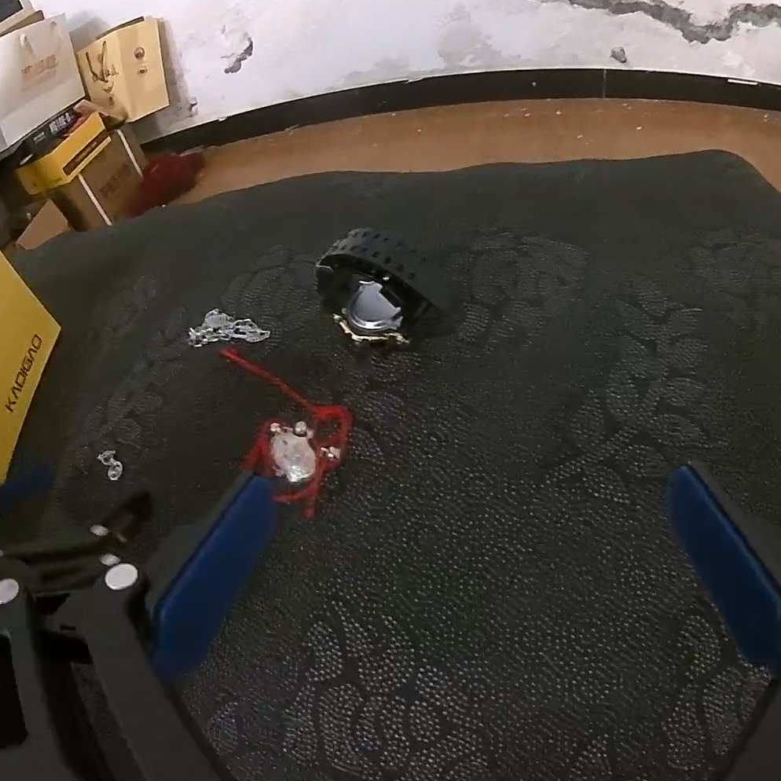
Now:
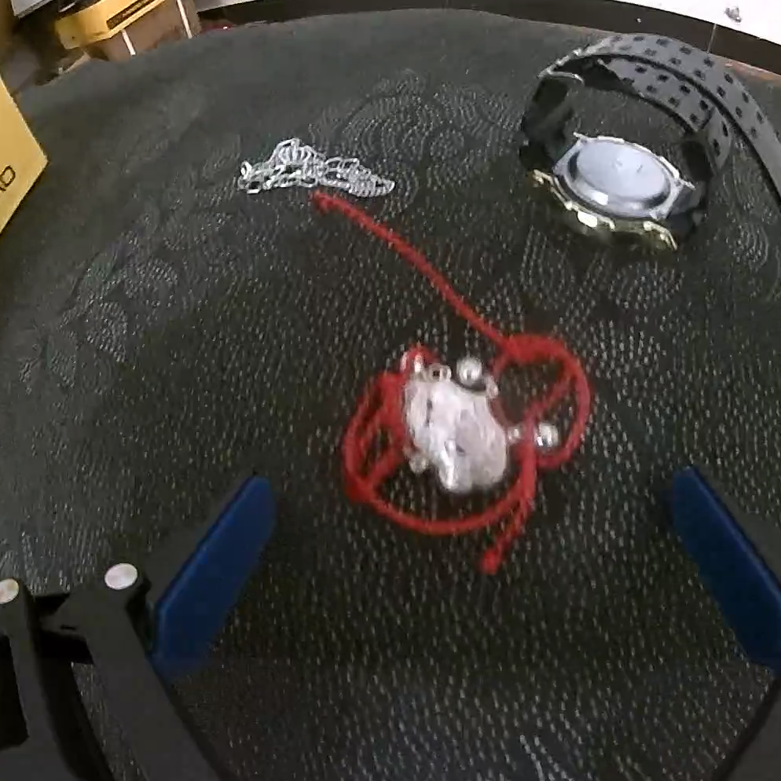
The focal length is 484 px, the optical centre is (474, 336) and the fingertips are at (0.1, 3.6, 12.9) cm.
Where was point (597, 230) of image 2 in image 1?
[363, 342]
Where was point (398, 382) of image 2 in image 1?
[268, 437]
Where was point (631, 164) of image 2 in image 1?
[381, 301]
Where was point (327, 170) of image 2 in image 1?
[235, 328]
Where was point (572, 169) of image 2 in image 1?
[352, 308]
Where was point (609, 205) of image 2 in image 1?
[369, 327]
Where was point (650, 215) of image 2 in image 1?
[391, 328]
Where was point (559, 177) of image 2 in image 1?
[345, 315]
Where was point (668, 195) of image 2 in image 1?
[399, 314]
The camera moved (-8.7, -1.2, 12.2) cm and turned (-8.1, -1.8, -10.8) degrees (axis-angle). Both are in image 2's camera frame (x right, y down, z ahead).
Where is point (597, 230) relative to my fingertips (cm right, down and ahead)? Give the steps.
In image 1: (363, 342)
Lens distortion: small
With the camera's turn undone = (363, 342) rotated by (8.1, 1.8, 10.8) degrees = (385, 254)
Disparity in x = 385 - 597 = -212 px
Pixels from centre = 385 - 474 = -89 px
Depth = (focal length × move right - pixels from centre × move ahead) / disparity = (484 × (-8.7) - (-89) × 12.2) / (-212) = (-4210.8 - (-1085.8)) / (-212) = -3125 / (-212) = 14.7 cm
Right of the camera ≈ 3.9 cm
Down from the camera ≈ -3.4 cm
Offset = (right, down, depth) - fingertips = (3.9, -3.4, 14.7) - (0.1, 3.6, 12.9) = (3.8, -7.0, 1.8) cm
Would the fingertips close on that exact spot? no
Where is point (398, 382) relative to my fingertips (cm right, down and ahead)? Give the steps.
In image 1: (268, 437)
Lens distortion: too large to triangulate
Depth by eye ≈ 12.0 cm
Right of the camera = (x - centre x) × depth / focal length = (398 - 474) × 12.0 / 484 = -1.9 cm
Down from the camera = (y - centre y) × depth / focal length = (382 - 336) × 12.0 / 484 = 1.1 cm
Offset = (right, down, depth) - fingertips = (-1.9, 1.1, 12.0) - (0.1, 3.6, 12.9) = (-2.0, -2.5, -0.9) cm
Would the fingertips close on that exact spot? no
